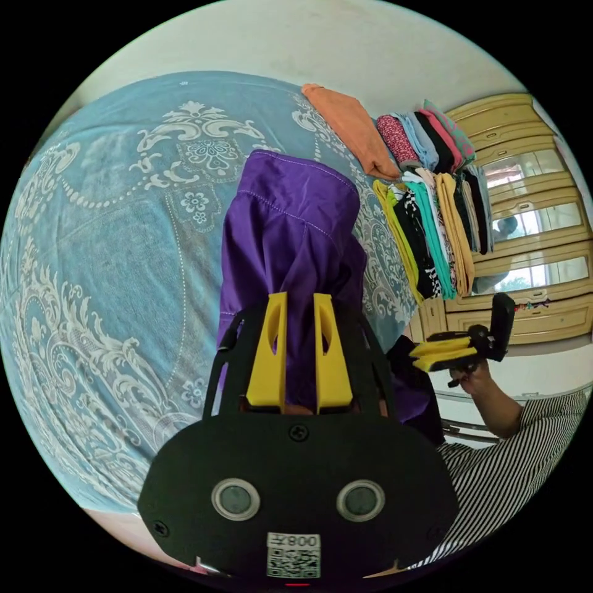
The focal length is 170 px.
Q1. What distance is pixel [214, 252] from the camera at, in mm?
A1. 181 millimetres

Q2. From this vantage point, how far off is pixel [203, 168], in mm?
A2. 172 millimetres

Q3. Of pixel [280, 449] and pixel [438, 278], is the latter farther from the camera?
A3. Yes

